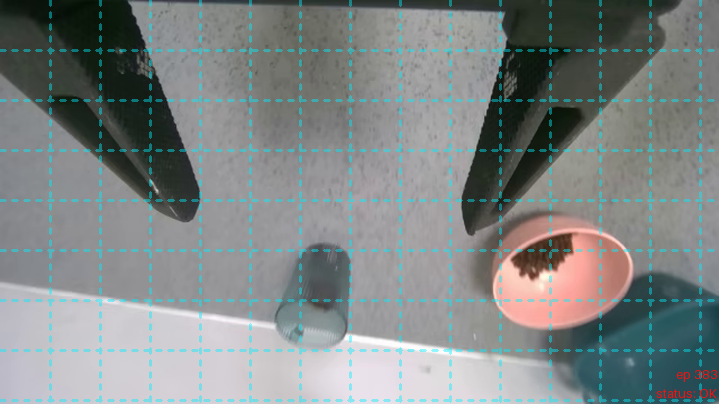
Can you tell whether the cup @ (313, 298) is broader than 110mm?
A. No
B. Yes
A
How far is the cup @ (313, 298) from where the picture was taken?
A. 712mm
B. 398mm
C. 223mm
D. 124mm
B
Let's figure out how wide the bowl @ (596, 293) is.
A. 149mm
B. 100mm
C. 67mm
A
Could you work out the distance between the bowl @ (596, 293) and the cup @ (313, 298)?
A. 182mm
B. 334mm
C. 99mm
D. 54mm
B
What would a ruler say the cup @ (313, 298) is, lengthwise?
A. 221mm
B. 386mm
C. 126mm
C
